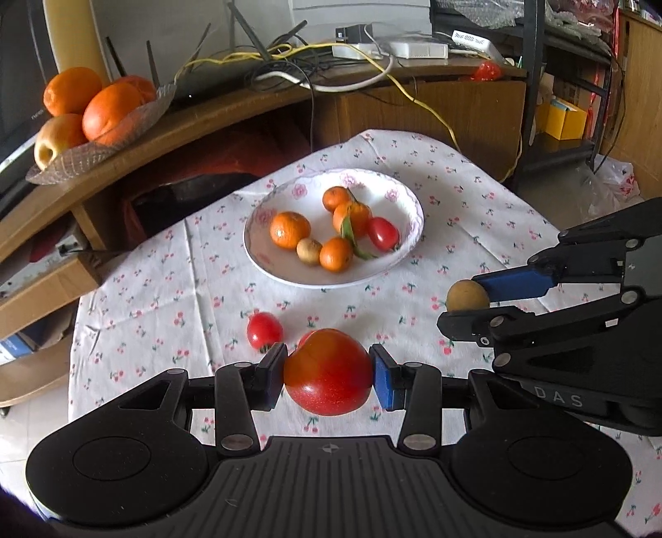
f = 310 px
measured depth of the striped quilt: striped quilt not found
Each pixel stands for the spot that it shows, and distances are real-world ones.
distance the spot at pixel (366, 291) to the spot at pixel (303, 71): 29 cm
big red tomato pixel: (328, 372)
the spot at pixel (257, 67) depth estimate: 40 cm
